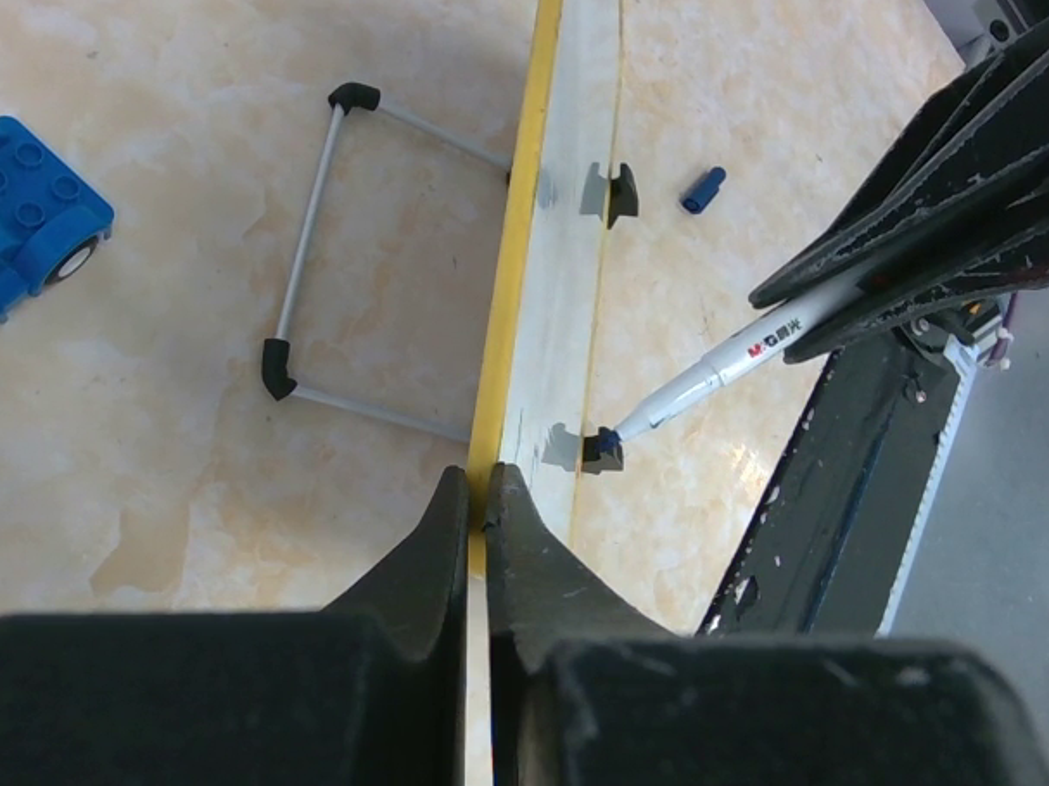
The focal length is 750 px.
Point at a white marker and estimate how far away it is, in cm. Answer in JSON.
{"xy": [788, 322], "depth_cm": 18.6}
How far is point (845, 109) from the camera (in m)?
0.583
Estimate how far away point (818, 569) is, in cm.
45.7
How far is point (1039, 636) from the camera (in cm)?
56.3
